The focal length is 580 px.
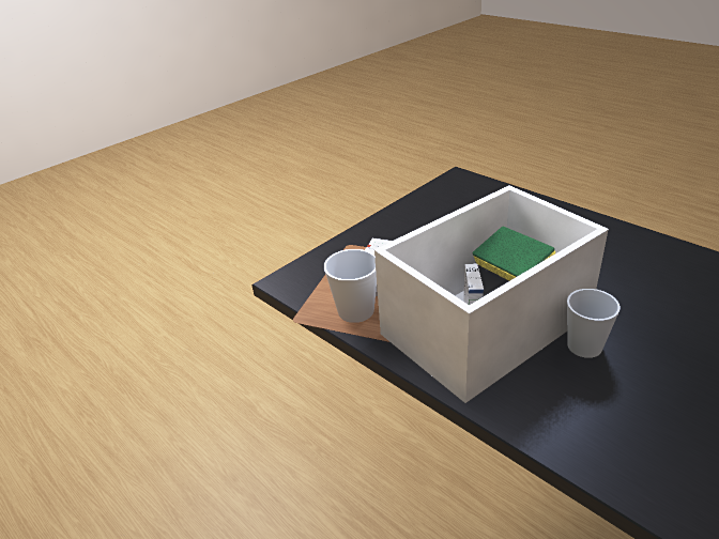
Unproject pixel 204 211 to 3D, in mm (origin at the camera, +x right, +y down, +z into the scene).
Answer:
(-724, -274, 2761)

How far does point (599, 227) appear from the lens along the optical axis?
2.870 ft

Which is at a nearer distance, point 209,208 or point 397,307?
point 397,307

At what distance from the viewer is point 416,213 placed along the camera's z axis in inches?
50.68

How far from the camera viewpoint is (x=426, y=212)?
1.288 meters

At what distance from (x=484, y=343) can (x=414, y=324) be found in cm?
11.6

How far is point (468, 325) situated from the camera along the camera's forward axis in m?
0.748

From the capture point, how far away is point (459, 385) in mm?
826

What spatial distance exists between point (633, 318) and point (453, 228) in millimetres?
342

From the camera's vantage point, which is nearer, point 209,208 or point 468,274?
point 468,274

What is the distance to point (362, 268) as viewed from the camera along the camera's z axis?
1014 mm

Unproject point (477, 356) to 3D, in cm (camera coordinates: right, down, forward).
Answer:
(16.4, 12.1, 79.6)

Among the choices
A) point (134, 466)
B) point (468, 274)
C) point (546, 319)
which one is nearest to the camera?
point (546, 319)

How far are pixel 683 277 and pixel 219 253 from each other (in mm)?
1842

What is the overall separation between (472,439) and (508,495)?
0.189 metres

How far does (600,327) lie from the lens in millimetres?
837

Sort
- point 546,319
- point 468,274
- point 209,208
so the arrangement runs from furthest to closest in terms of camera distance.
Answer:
1. point 209,208
2. point 468,274
3. point 546,319

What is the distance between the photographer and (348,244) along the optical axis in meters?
1.205

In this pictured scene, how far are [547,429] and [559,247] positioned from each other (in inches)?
12.45

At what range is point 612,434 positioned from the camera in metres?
0.767

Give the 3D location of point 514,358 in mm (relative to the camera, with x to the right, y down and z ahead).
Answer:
(234, 135, 865)

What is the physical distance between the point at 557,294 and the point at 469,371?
0.191 metres
